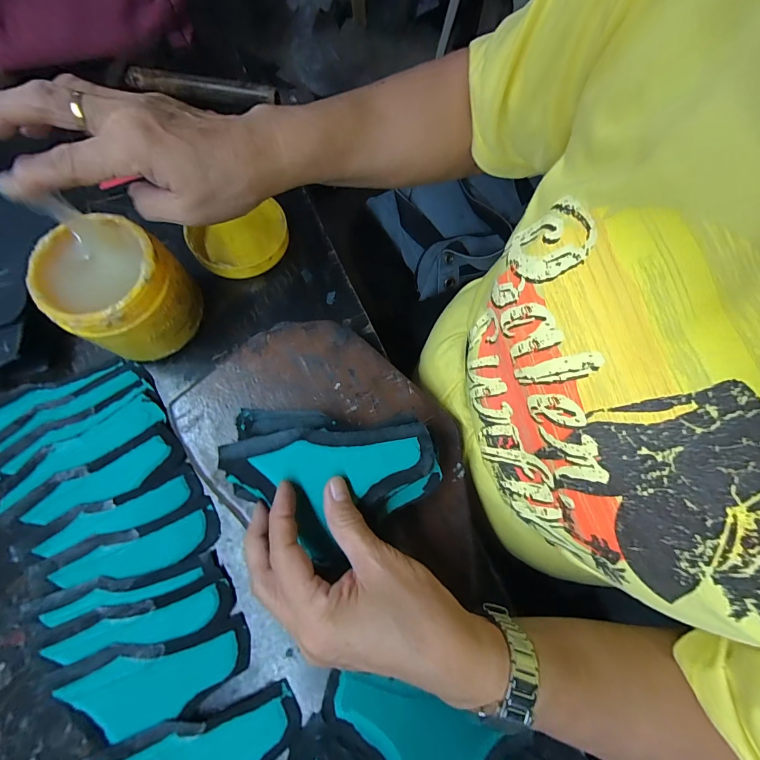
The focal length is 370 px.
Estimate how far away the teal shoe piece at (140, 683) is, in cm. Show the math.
Endpoints: (59, 700), (242, 619)
Physical size ≈ 14.2 cm
Size in the image = √((242 − 59)² + (700 − 619)²) = 200 px
Distance = focal length × physical size ÷ size in the image = 370 × 14.2 ÷ 200 = 26.3 cm
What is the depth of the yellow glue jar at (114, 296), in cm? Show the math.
Endpoints: (35, 245), (199, 326)
Physical size ≈ 14.8 cm
Size in the image = √((199 − 35)² + (326 − 245)²) = 183 px
Distance = focal length × physical size ÷ size in the image = 370 × 14.8 ÷ 183 = 29.9 cm
